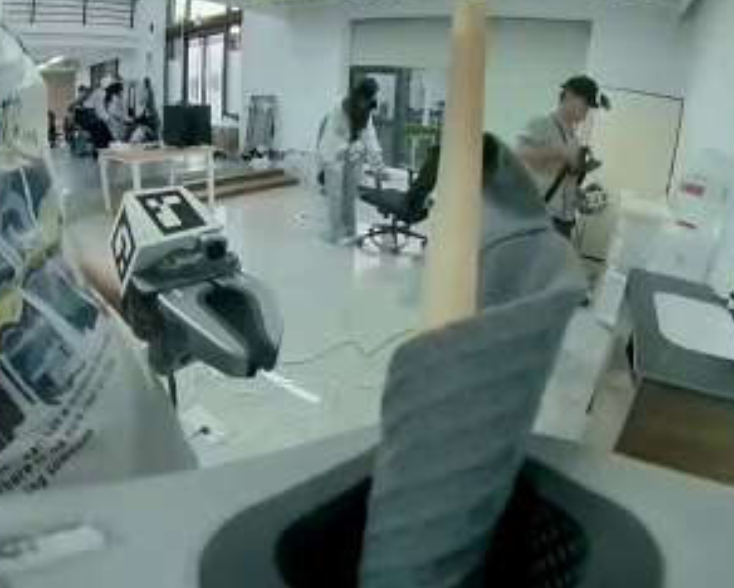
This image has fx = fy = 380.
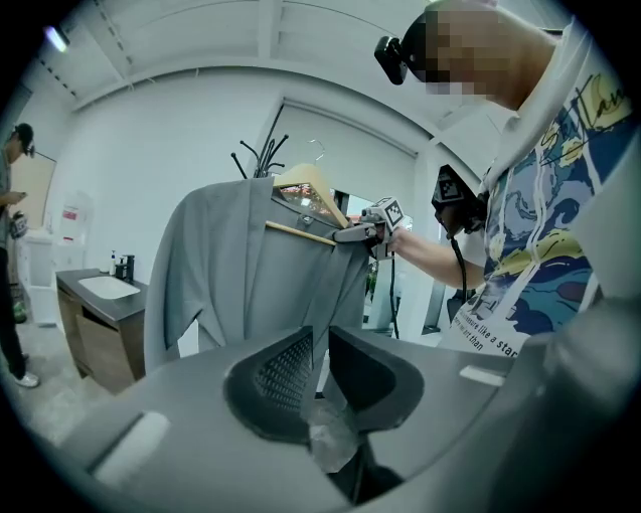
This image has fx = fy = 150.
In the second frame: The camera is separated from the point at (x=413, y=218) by 141 cm.
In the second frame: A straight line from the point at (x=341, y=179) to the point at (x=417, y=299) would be 128 cm long.
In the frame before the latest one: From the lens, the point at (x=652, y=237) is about 208 cm away.
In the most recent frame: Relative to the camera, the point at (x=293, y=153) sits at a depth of 111 cm.
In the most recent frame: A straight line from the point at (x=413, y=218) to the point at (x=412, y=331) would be 113 cm long.
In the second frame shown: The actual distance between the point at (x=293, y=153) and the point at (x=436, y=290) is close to 236 cm.
